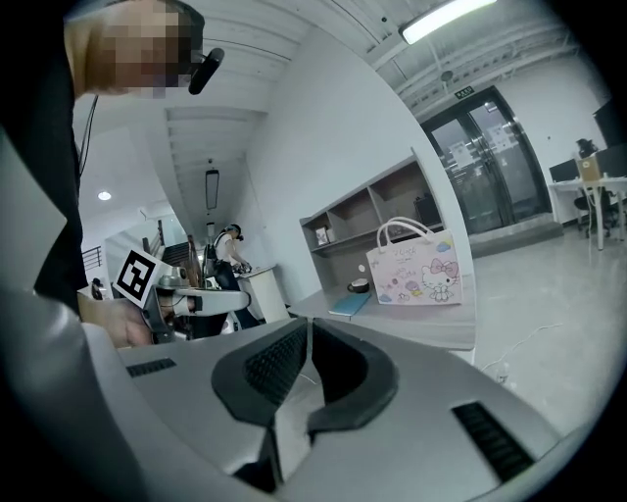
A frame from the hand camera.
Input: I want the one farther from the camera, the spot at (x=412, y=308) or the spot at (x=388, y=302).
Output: the spot at (x=388, y=302)
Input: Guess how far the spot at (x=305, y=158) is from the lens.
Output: approx. 1085 mm
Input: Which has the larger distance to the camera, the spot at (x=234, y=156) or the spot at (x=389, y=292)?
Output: the spot at (x=234, y=156)
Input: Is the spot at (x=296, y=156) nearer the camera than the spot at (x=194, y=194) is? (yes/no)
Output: yes
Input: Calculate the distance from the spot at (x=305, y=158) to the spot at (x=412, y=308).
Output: approx. 1220 mm
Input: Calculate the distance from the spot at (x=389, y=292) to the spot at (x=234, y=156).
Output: approx. 2766 mm
